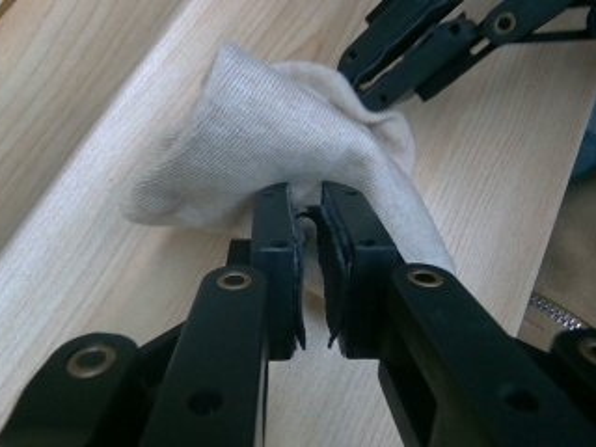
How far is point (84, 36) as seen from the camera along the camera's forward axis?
13.2 cm

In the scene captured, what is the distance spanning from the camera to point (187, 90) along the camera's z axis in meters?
0.137

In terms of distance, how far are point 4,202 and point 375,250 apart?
11.5 cm

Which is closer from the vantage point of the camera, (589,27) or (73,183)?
(589,27)

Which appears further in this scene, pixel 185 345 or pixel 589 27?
pixel 589 27

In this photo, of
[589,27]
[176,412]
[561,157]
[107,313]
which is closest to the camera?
[176,412]

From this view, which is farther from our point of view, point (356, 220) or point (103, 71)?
point (103, 71)

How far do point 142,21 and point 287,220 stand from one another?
11.1 centimetres

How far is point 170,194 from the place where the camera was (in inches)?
3.35

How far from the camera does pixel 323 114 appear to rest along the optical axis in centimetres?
8.7

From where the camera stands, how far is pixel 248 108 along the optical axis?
3.24 inches

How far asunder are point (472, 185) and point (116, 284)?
134 mm

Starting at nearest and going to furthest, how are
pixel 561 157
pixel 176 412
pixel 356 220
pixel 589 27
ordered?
1. pixel 176 412
2. pixel 356 220
3. pixel 589 27
4. pixel 561 157

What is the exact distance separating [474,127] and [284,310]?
0.137 metres

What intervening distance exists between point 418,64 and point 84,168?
106 mm

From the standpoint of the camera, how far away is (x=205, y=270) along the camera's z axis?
128mm

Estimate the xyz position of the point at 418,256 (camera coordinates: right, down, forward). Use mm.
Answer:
(27, 7, 93)

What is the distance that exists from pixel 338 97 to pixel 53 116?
0.090m

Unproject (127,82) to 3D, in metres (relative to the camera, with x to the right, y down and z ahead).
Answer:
(-0.058, -0.047, 0.132)

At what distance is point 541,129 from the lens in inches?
6.92

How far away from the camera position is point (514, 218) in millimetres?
164

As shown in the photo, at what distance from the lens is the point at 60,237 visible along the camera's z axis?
11.9 cm

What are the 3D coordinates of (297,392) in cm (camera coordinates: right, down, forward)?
(0.0, 5.4, 13.0)
